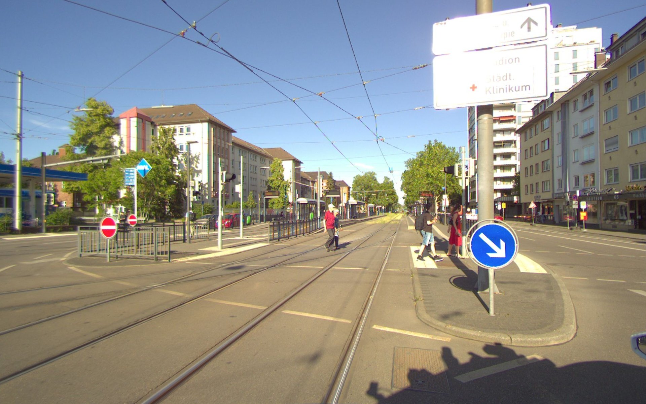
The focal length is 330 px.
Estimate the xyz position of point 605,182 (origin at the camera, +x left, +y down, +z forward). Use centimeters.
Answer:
(-2667, -202, 3156)

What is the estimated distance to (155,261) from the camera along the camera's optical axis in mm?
9478

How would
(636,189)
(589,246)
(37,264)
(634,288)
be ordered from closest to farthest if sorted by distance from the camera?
(634,288) → (37,264) → (589,246) → (636,189)

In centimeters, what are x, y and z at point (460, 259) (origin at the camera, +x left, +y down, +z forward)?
(-385, 151, 946)

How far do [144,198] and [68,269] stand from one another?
1667 inches

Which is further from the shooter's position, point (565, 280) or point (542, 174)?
point (542, 174)

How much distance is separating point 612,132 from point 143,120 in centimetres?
6567

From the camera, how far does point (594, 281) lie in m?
6.70

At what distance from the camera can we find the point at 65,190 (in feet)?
188

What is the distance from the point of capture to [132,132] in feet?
187

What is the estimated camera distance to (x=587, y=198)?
34363mm

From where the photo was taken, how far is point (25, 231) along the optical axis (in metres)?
26.2

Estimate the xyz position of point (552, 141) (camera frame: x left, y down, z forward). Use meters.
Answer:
(-29.14, -7.77, 42.53)

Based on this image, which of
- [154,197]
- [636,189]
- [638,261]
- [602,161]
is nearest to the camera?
[638,261]

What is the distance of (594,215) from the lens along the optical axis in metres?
33.4

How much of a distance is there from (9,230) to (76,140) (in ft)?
113

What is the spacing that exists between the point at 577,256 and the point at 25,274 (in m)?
15.4

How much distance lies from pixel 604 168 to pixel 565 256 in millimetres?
29844

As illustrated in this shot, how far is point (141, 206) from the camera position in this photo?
150ft

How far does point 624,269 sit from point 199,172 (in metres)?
59.8

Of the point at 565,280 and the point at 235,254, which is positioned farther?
the point at 235,254

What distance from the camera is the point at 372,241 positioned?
49.1 feet

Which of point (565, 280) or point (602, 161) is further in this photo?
point (602, 161)
